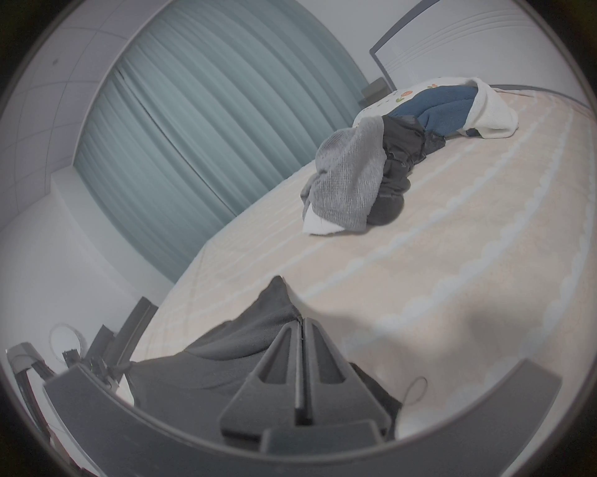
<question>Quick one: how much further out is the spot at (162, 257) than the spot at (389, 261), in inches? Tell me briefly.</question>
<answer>Something like 65.3 inches.</answer>
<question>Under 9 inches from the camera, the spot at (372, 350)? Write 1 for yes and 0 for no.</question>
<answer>1</answer>
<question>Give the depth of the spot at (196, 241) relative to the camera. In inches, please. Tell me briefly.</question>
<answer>67.7 inches.</answer>
